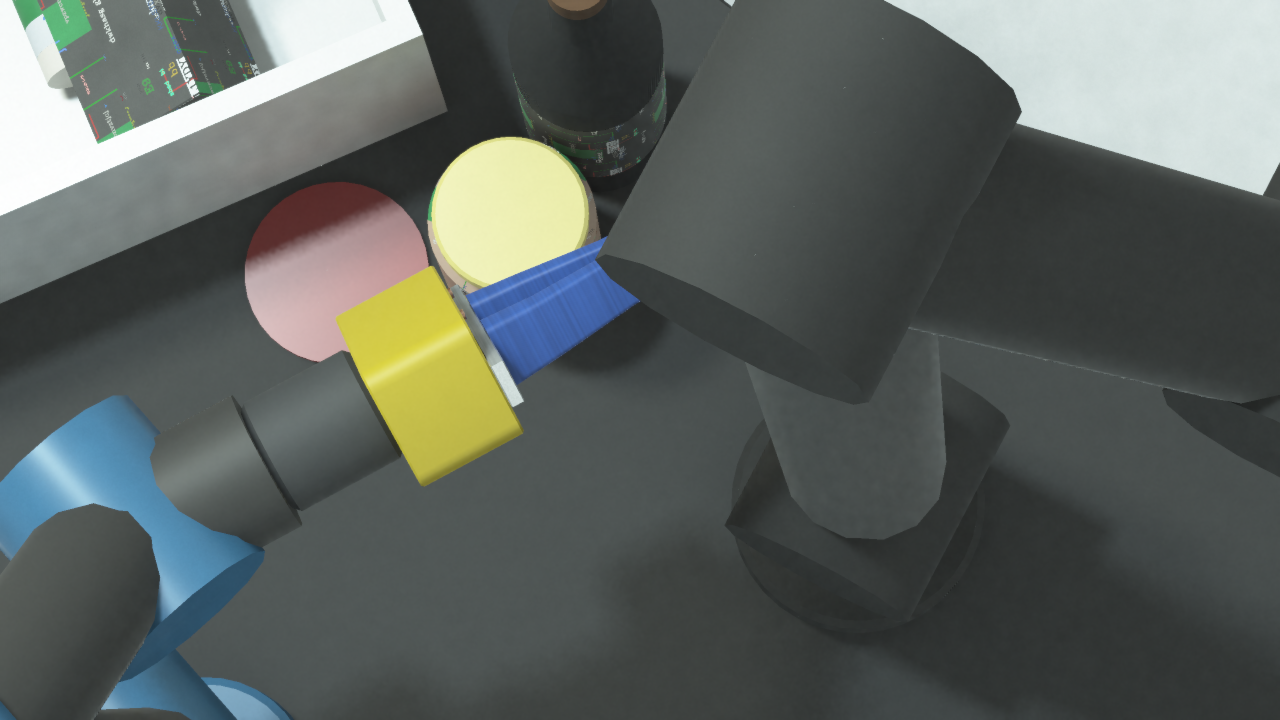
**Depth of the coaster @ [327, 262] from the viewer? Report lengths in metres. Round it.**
about 1.9 metres

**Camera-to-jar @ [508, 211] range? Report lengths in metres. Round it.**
about 1.8 metres

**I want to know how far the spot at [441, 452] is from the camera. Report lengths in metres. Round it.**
about 1.5 metres

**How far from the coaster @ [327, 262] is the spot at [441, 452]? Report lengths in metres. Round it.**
about 0.4 metres

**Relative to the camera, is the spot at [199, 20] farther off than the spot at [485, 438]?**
yes

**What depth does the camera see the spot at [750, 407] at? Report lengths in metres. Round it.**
about 1.9 metres

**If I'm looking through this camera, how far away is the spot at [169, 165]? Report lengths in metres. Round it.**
about 1.8 metres

